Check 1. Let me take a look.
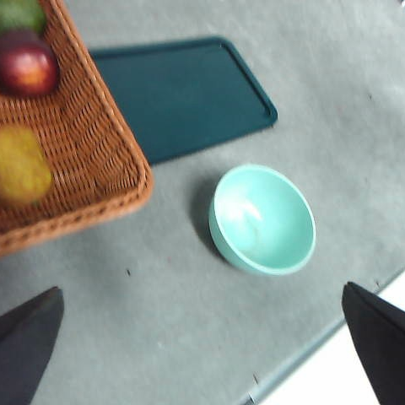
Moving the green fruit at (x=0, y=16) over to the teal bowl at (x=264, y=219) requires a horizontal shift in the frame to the right.
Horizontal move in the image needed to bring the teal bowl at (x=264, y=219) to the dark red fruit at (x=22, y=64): left.
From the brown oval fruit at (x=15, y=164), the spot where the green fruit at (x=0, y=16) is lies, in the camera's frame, 4.2 centimeters left, 14.6 centimeters up and 5.6 centimeters forward.
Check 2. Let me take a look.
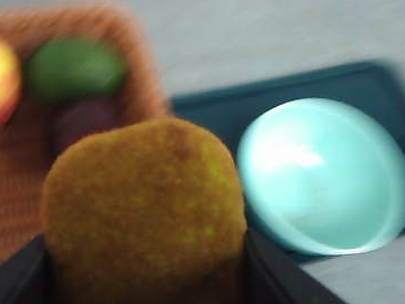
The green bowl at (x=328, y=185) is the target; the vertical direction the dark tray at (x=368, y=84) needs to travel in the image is down.
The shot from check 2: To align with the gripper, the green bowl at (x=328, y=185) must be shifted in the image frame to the left.
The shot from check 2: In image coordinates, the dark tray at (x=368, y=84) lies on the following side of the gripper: right.
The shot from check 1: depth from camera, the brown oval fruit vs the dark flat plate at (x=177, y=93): closer
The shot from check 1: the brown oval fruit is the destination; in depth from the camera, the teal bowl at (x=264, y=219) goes closer
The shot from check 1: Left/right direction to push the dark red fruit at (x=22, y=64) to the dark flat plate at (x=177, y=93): right.
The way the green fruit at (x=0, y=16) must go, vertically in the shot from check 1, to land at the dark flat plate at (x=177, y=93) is down.
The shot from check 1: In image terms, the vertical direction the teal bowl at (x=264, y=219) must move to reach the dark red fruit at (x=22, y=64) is up.
